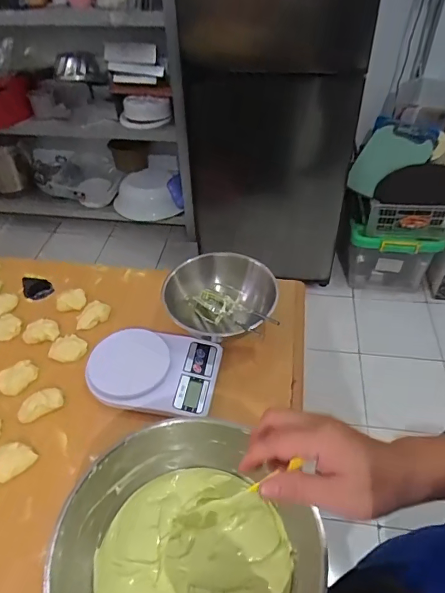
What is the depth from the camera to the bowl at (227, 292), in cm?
73.3
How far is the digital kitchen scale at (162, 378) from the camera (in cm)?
65.2
